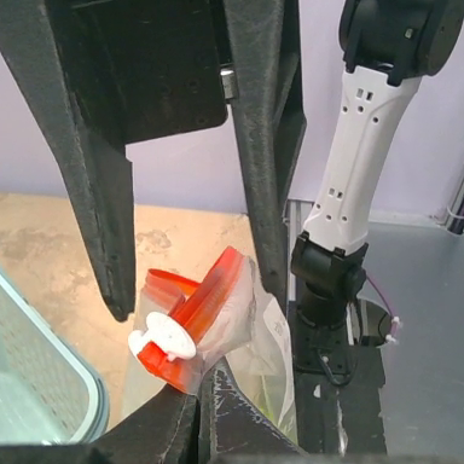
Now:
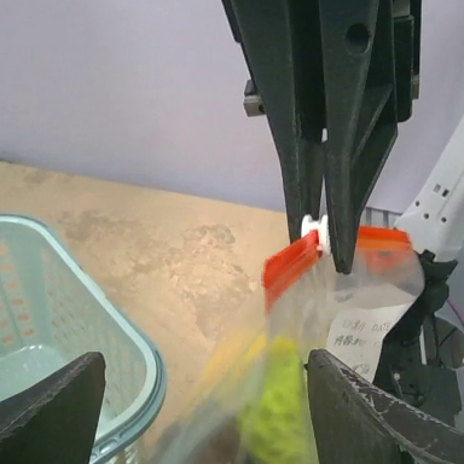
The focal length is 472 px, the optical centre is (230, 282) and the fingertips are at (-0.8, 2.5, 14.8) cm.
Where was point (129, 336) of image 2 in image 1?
[73, 367]
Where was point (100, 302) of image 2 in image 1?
[46, 335]
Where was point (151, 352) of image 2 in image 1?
[93, 380]
